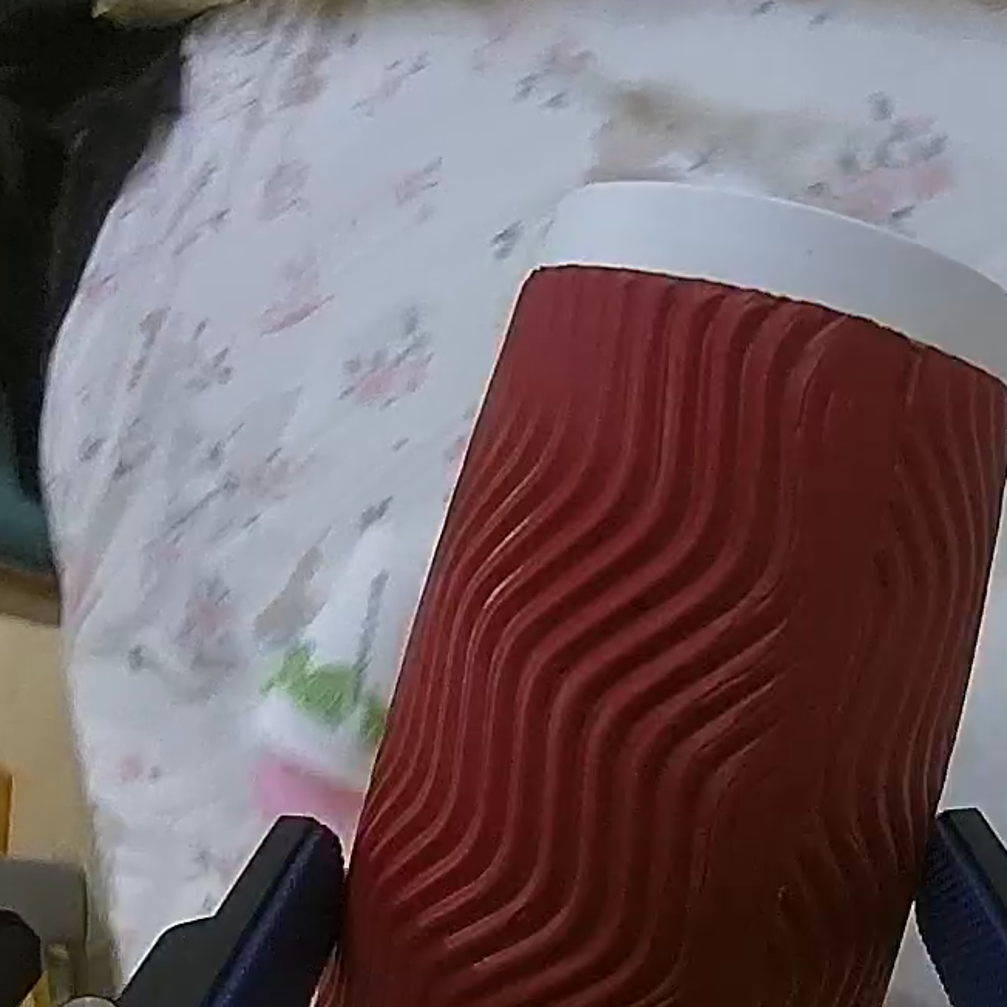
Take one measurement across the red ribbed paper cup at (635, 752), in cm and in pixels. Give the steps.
Real span ≈ 6.1 cm
Edges: (395, 689), (929, 831)
Span in pixels = √((929 − 395)² + (831 − 689)²) = 553 px
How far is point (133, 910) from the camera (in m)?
0.43
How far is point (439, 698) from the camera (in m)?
0.10
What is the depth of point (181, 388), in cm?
51.6
